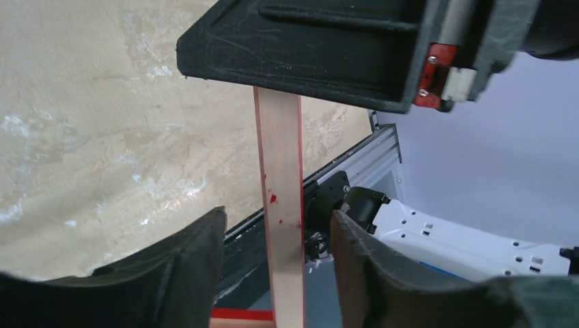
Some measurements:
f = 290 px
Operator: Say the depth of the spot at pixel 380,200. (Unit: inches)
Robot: I'd estimate 16.0 inches.
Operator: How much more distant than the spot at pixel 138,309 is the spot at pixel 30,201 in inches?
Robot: Depth difference is 8.5 inches.
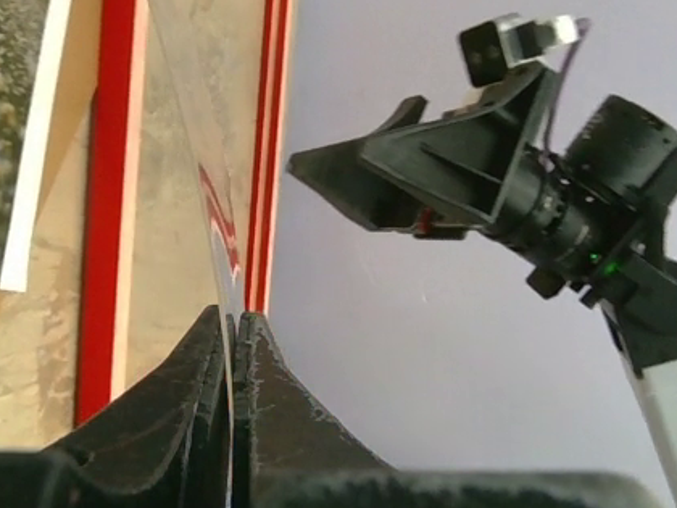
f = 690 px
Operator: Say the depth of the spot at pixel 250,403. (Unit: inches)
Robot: I'd estimate 3.7 inches.
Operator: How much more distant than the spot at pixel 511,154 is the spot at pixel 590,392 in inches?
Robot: Depth difference is 16.2 inches.
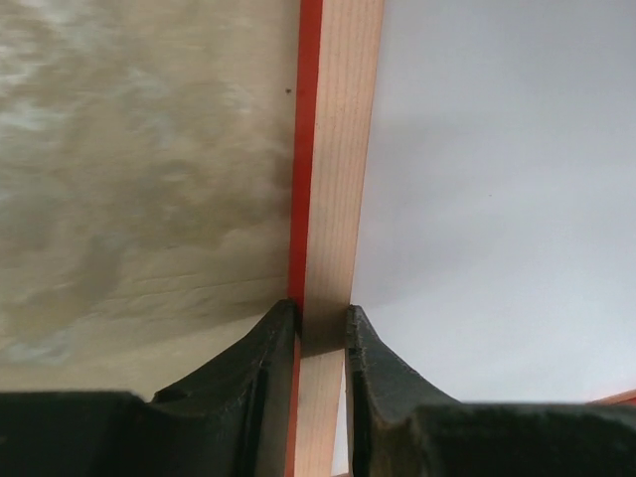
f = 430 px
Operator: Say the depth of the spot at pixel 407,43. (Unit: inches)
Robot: I'd estimate 5.1 inches.
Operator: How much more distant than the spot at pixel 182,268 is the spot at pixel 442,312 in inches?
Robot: Depth difference is 1.7 inches.
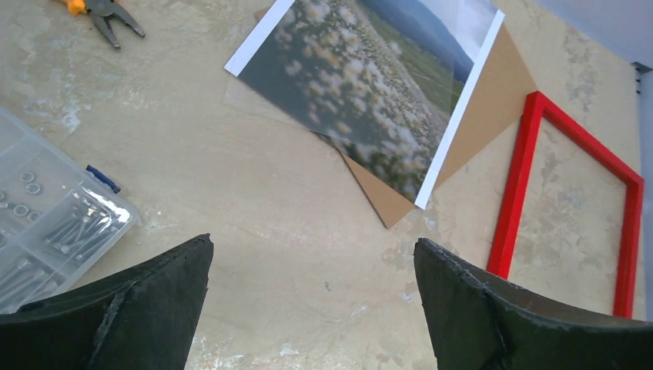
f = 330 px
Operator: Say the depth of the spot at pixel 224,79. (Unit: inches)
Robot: I'd estimate 14.0 inches.
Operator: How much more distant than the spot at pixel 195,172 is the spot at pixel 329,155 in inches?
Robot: Depth difference is 2.4 inches.
